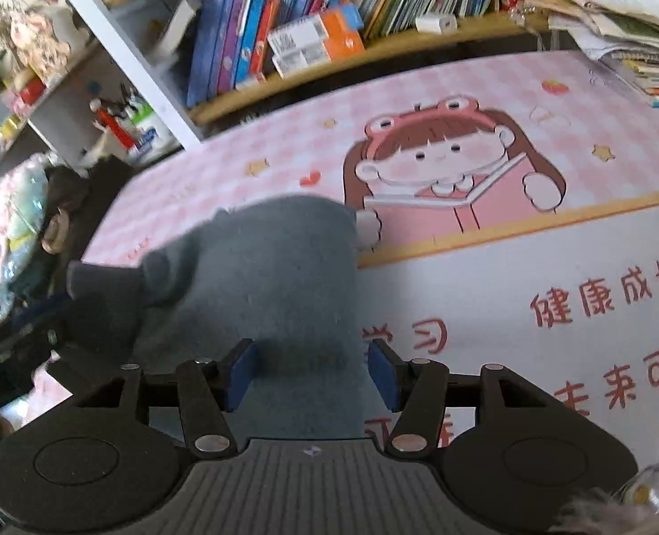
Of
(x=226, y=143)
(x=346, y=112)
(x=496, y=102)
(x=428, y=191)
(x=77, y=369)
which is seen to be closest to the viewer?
(x=77, y=369)

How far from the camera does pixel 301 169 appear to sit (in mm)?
369

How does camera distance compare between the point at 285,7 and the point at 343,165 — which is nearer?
the point at 343,165

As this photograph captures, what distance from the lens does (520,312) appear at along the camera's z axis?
191mm

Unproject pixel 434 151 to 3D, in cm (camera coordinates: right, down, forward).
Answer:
(10.4, -11.4, 30.7)

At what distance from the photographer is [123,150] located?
66.8cm

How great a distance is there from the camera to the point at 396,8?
0.414 meters

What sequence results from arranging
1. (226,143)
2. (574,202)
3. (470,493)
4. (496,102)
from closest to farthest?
(470,493)
(574,202)
(496,102)
(226,143)

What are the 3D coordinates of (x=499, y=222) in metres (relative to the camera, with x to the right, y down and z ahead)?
(0.132, -0.035, 0.234)

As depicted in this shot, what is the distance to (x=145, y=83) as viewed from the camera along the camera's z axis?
0.443 metres

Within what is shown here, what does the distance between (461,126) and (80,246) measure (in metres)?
0.645

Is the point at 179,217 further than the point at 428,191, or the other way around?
the point at 179,217

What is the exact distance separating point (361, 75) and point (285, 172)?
0.251m

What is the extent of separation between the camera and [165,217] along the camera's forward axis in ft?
1.434

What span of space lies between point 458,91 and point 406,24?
19.8cm

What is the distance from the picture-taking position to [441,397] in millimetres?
74

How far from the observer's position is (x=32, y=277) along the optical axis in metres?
0.453

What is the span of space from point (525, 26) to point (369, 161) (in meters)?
0.368

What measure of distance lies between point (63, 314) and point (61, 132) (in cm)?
83.3

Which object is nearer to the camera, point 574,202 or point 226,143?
point 574,202

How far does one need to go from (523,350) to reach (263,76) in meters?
0.555

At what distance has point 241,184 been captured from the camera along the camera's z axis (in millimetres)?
402

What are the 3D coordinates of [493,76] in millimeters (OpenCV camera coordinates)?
(222, -252, 353)
